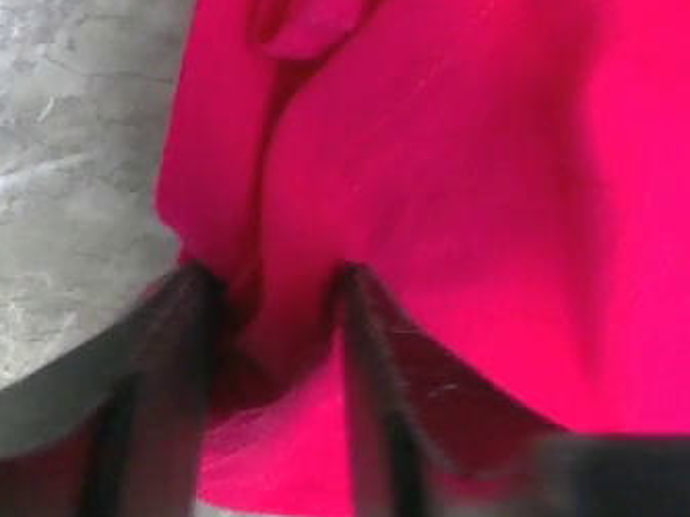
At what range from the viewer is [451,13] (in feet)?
0.42

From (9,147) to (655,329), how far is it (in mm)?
130

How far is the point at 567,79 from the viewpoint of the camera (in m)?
0.14

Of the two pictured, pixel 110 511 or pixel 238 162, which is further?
pixel 238 162

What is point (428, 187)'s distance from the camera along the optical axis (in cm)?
14.6

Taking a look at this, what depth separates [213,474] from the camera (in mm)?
163

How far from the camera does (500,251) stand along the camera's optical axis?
15.7 cm

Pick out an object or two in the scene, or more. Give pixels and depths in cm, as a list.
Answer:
- shirt [581, 52]: 13.4 cm

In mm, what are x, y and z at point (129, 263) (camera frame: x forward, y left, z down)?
(148, 40, 1)

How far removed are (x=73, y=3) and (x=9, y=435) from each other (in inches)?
2.88

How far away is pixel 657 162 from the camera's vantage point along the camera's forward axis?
148mm

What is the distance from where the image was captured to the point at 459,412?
0.08m

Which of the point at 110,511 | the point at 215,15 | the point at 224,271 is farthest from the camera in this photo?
the point at 224,271

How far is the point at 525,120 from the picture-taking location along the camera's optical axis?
0.14 m

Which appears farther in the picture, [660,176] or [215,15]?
[660,176]

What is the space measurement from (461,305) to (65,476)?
0.353 ft

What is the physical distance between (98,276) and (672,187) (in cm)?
10.8

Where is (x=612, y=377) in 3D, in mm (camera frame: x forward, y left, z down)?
(175, -56, 25)
